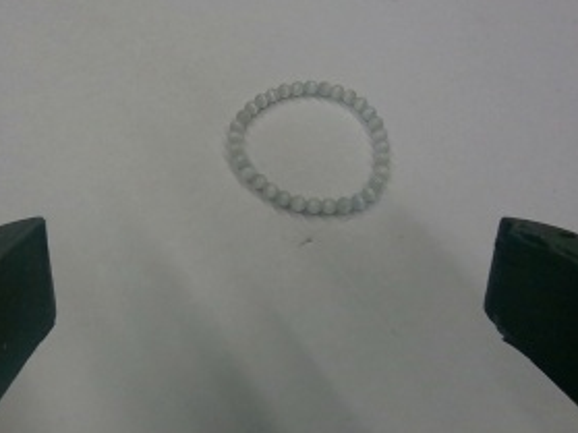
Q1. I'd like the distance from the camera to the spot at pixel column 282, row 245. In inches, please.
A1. It's roughly 6.5 in from the lens.

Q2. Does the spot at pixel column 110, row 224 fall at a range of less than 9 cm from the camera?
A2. no

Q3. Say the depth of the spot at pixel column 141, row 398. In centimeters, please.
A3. 13.7 cm.

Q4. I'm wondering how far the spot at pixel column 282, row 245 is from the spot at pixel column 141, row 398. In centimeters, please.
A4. Estimated: 6.9 cm.

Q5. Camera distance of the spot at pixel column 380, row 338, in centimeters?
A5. 15.5 cm or so.

